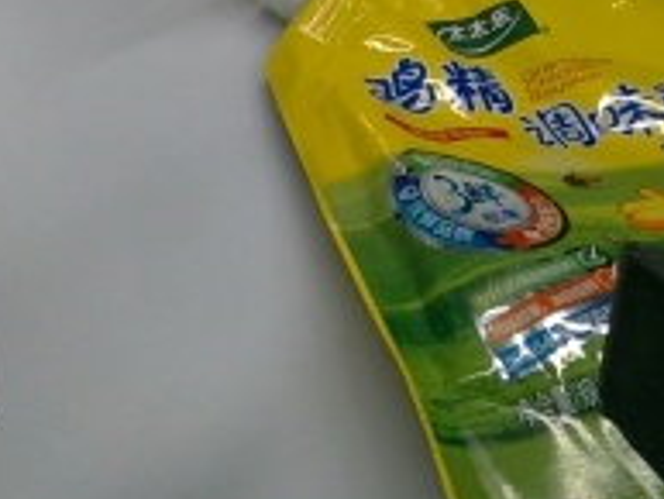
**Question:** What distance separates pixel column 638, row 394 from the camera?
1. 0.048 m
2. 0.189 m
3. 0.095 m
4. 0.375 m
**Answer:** 3

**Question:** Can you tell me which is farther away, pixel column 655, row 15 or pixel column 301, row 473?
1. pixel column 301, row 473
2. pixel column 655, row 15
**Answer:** 2

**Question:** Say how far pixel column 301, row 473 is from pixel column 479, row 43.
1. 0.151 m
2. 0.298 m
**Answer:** 1

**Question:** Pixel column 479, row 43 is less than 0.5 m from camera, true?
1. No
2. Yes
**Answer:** 2

